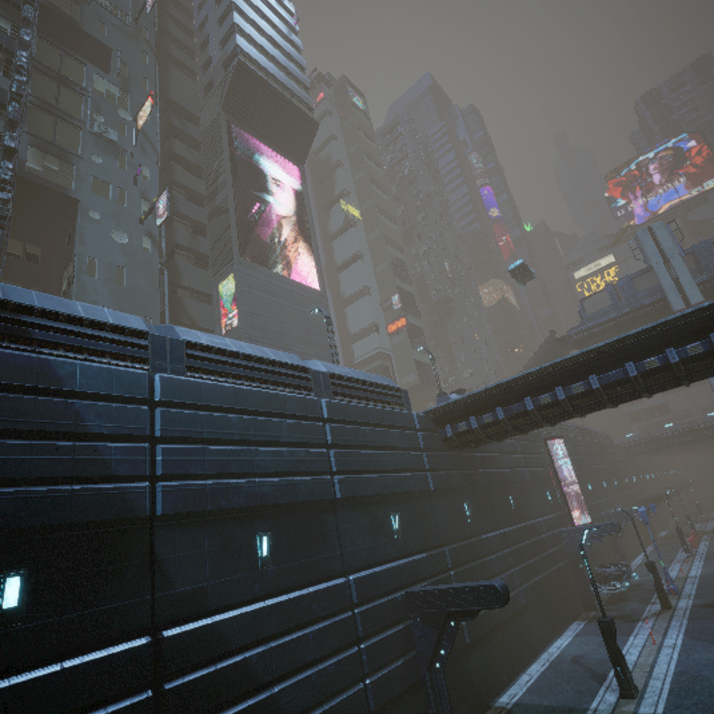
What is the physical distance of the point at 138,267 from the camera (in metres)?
26.9

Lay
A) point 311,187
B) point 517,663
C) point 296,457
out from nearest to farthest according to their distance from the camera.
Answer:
point 296,457 < point 517,663 < point 311,187

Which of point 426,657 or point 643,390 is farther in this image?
point 643,390

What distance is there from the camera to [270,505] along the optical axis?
39.7 feet

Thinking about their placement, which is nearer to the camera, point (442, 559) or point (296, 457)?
point (296, 457)

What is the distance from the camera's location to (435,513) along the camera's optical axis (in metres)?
18.4

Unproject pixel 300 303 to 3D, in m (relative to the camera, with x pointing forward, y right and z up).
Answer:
(34.97, -4.50, 4.25)

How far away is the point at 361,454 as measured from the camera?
15.9 metres

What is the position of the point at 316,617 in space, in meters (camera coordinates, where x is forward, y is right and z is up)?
(11.73, -1.12, -7.34)

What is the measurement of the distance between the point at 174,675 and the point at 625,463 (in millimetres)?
59558

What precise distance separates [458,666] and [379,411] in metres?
10.1

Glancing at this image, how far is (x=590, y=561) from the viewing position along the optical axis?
30794 millimetres

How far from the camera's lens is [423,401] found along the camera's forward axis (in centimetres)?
6378

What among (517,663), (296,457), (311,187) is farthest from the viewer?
(311,187)

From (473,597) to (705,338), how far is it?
12.1m

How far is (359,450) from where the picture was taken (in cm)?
1602

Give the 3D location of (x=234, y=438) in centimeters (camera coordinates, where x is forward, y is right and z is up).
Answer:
(1209, -346, -233)

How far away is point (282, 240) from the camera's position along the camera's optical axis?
78348 mm

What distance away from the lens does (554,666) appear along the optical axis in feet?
60.5

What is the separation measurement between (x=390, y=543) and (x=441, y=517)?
3.99 meters

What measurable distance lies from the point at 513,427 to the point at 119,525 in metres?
15.6

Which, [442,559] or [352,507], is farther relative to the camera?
[442,559]

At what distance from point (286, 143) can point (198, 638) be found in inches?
1657
